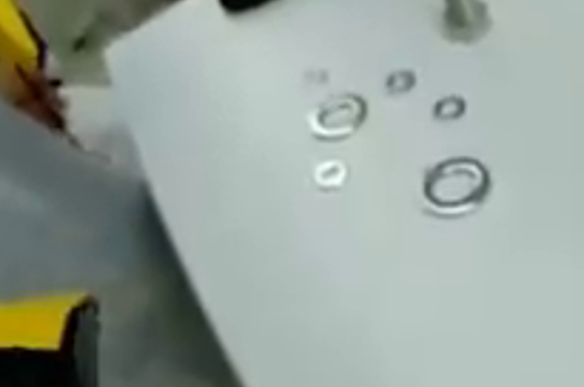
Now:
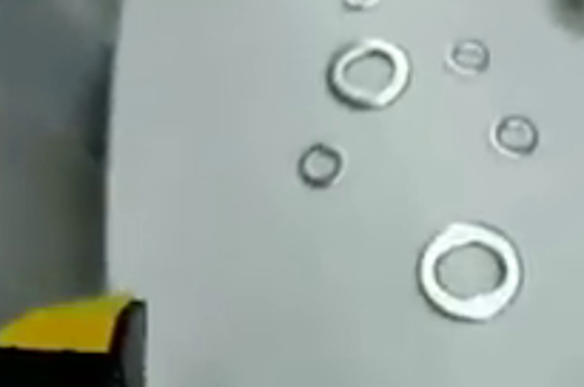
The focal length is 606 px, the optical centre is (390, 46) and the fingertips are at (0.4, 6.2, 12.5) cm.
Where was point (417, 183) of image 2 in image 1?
[393, 161]
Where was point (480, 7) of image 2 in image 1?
[395, 54]
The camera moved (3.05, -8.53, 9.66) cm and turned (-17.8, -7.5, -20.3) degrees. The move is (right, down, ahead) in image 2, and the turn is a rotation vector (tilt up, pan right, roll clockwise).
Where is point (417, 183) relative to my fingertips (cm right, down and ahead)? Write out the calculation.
Same point in image 1: (393, 161)
Lens distortion: small
Corrected for the turn = (393, 161) rotated by (17.8, 7.5, 20.3) degrees = (464, -17)
Parallax in y = -17 - 183 = -200 px
Pixels from centre = -17 - 46 = -63 px
Depth = (focal length · move down - pixels from centre · move ahead) / parallax = (606 · (-8.53) - (-63) · 9.66) / (-200) = (-5169.18 - (-608.58)) / (-200) = -4560.6 / (-200) = 22.8 cm
Right of the camera = (x - centre x) · depth / focal length = (417 - 390) · 22.8 / 606 = 1.0 cm
Down from the camera = (y - centre y) · depth / focal length = (183 - 46) · 22.8 / 606 = 5.2 cm
Offset = (right, down, depth) - fingertips = (1.0, 5.2, 22.8) - (0.4, 6.2, 12.5) = (0.6, -1.0, 10.3) cm
Would closing now pinch that exact spot? no
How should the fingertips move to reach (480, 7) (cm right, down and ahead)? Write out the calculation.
Same point in image 1: (395, 54)
Lens distortion: small
Corrected for the turn = (395, 54) rotated by (17.8, 7.5, 20.3) degrees = (507, -121)
Parallax in y = -121 - 7 = -128 px
Pixels from centre = -121 - 46 = -167 px
Depth = (focal length · move down - pixels from centre · move ahead) / parallax = (606 · (-8.53) - (-167) · 9.66) / (-128) = (-5169.18 - (-1613.22)) / (-128) = -3555.96 / (-128) = 27.8 cm
Right of the camera = (x - centre x) · depth / focal length = (480 - 390) · 27.8 / 606 = 4.1 cm
Down from the camera = (y - centre y) · depth / focal length = (7 - 46) · 27.8 / 606 = -1.8 cm
Offset = (right, down, depth) - fingertips = (4.1, -1.8, 27.8) - (0.4, 6.2, 12.5) = (3.7, -8.0, 15.3) cm
Would closing now pinch that exact spot? no
